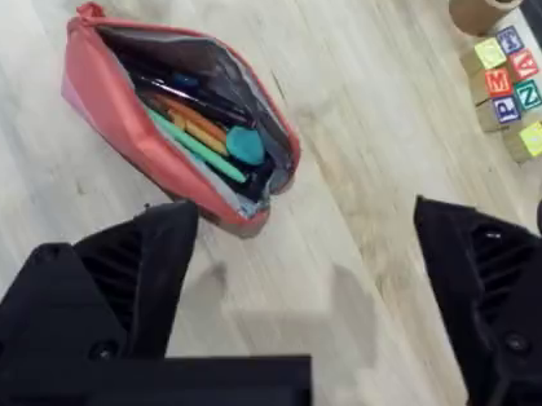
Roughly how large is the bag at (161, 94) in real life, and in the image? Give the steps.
Actual size ≈ 21.3 cm
Edge pixels: (68, 33), (290, 178)
Apparent size = √((290 - 68)² + (178 - 33)²) = 265 px
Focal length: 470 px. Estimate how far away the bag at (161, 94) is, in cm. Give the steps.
Distance = focal length · actual size / apparent size = 470 · 21.3 / 265 = 37.8 cm
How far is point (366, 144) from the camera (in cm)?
49.4
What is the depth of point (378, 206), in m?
0.485
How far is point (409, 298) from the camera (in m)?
0.476
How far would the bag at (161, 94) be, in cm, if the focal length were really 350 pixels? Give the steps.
Distance = focal length · actual size / apparent size = 350 · 21.3 / 265 = 28.1 cm
